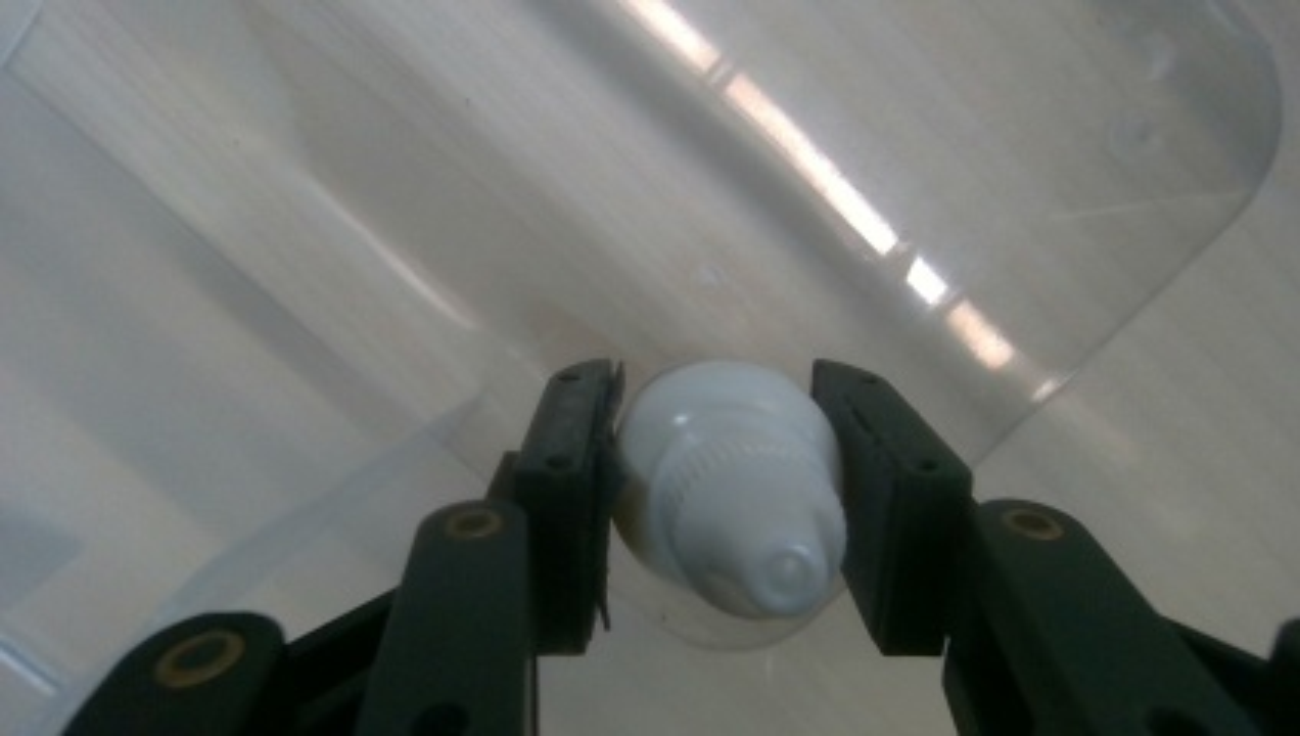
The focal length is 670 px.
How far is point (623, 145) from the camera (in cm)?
14.2
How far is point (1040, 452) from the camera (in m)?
0.150
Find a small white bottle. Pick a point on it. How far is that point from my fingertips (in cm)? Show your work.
Where the fingertips would meet: pixel (701, 406), depth ≈ 11.2 cm
Small white bottle: pixel (728, 513), depth ≈ 7.1 cm
Forward = object depth - fingertip depth = 7.1 - 11.2 = -4.1 cm
Right of the fingertips ≈ 0.0 cm
Down from the fingertips ≈ 0.9 cm
Straight-line distance = √(forward² + right² + down²) = √((-4.1)² + 0.0² + 0.9²) = 4.2 cm
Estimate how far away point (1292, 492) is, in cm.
15.0
